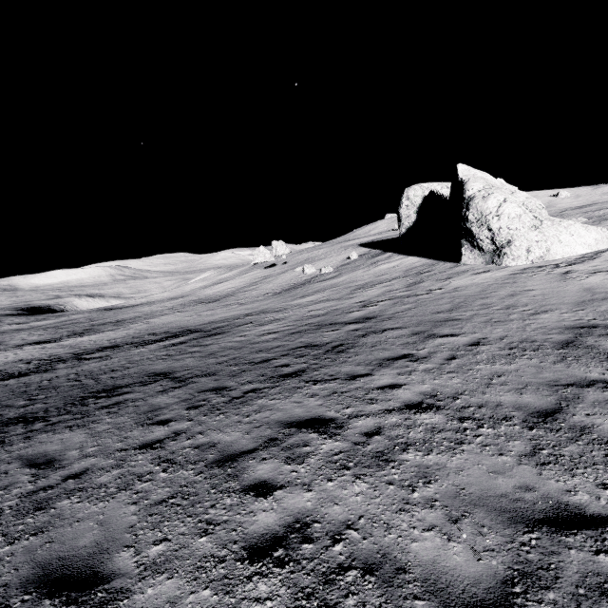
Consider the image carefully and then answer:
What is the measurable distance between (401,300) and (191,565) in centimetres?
1551

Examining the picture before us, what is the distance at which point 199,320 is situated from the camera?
29250 millimetres

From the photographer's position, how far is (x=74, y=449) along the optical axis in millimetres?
6941

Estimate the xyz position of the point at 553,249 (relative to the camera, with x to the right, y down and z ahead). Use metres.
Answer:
(14.87, -3.26, 18.12)

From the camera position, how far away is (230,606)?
3.12 meters

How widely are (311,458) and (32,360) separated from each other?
92.7 feet

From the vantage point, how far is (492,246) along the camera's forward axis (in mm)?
20109

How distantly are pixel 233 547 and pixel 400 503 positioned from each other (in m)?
2.24

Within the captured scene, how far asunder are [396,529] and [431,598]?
79 cm

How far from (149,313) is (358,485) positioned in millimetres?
49901

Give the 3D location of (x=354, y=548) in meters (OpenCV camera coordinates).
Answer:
(0.60, 2.87, 3.57)

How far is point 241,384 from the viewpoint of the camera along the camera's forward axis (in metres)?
9.44

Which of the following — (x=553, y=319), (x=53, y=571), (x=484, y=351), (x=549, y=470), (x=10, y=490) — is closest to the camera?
(x=53, y=571)

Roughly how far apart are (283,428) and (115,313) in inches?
2526

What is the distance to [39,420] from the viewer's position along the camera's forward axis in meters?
9.34

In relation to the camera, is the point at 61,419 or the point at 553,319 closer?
the point at 61,419

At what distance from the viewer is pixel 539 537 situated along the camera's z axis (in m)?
3.41

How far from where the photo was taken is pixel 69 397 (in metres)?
11.3

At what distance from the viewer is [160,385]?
10.9m

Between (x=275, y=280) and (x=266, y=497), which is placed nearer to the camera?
(x=266, y=497)

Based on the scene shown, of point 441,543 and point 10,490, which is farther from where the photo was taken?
point 10,490

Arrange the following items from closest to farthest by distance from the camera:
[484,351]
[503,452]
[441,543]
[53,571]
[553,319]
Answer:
[441,543] < [53,571] < [503,452] < [484,351] < [553,319]

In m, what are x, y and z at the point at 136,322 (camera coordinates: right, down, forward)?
(-21.49, 2.37, 38.97)
